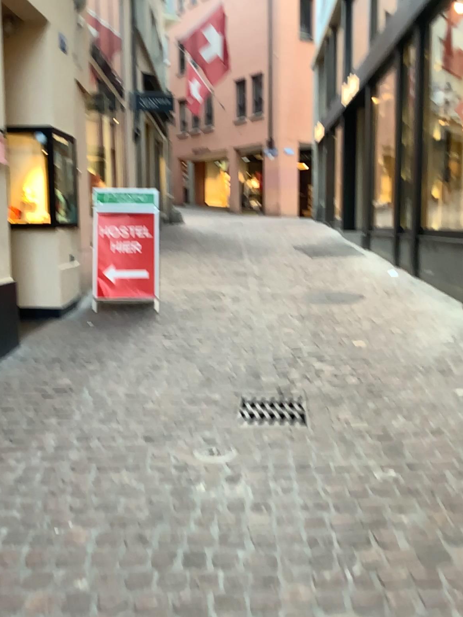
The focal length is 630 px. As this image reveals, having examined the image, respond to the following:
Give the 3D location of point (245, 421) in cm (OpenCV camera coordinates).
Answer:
(7, 58, 323)

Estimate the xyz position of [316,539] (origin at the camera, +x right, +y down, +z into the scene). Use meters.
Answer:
(0.29, 0.79, 2.19)

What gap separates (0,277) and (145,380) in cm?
148

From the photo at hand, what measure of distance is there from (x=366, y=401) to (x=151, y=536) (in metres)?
1.64

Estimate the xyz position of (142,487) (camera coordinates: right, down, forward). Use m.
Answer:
(-0.36, 0.71, 2.55)

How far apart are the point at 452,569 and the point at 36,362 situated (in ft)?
9.75

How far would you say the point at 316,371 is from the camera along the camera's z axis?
4028 millimetres

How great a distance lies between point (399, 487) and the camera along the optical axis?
2.51 metres

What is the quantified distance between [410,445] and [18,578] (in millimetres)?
1728

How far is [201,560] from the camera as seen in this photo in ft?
6.81

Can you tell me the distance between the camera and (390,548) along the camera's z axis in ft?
6.94

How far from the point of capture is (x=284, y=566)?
80.6 inches

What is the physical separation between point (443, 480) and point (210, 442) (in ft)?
3.43

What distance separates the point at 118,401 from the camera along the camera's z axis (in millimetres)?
3504

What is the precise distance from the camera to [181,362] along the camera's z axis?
4.22m

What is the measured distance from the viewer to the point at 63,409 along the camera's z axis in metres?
3.37

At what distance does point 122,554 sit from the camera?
211 centimetres
